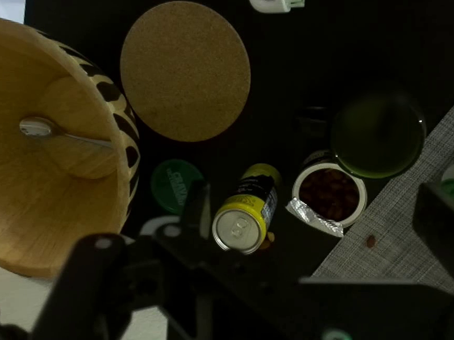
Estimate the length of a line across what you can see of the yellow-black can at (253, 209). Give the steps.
Actual size ≈ 5.5 cm
Edge pixels: (226, 200), (272, 216)
Apparent size = √((272 - 226)² + (216 - 200)²) = 49 px
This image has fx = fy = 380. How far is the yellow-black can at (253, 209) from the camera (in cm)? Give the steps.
Depth = focal length · actual size / apparent size = 380 · 5.5 / 49 = 42.7 cm
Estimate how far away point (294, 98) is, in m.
0.491
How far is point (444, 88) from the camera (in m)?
0.443
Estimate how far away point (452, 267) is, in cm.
13.3
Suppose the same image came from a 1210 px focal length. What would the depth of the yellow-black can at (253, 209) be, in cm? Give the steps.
Depth = focal length · actual size / apparent size = 1210 · 5.5 / 49 = 135.8 cm
